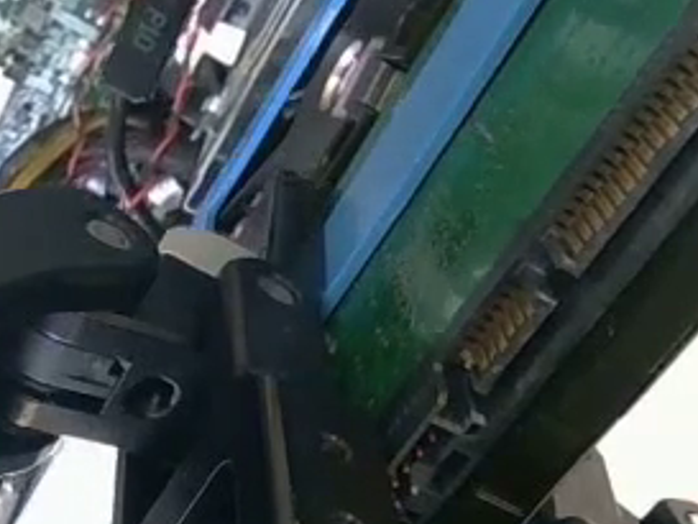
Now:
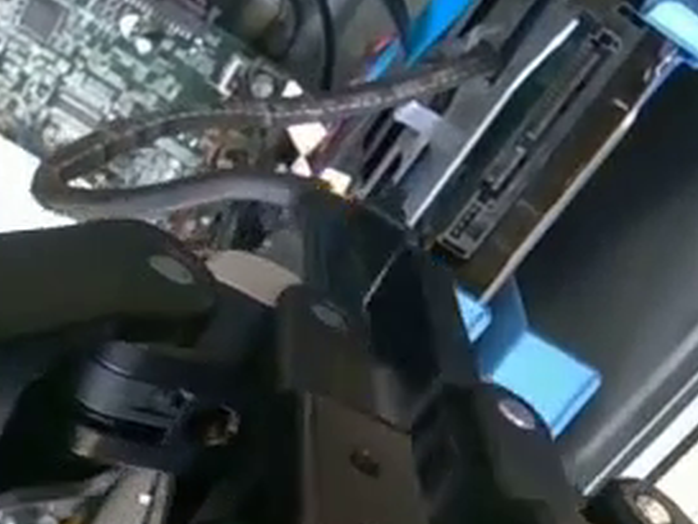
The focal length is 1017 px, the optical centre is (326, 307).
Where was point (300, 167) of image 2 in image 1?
[195, 32]
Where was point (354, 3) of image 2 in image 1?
out of view
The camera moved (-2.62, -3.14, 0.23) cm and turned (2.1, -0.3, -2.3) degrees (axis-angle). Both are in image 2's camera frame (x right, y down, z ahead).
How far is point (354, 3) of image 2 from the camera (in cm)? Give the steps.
In image 1: out of view, so can't triangulate
Estimated depth ≈ 32.8 cm
